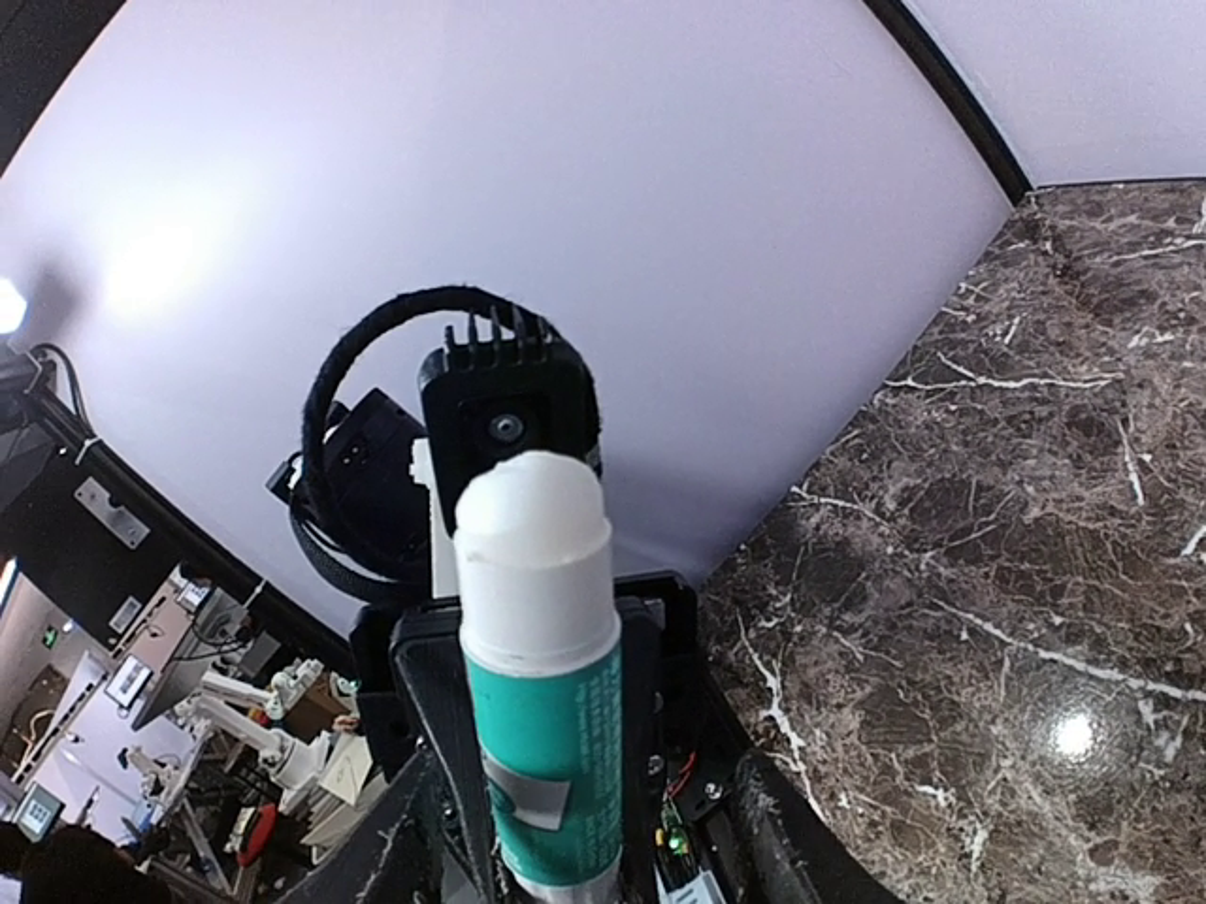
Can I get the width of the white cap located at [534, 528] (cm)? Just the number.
2.0
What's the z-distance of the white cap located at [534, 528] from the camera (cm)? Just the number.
7.9
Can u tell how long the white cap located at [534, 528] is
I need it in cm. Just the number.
2.9
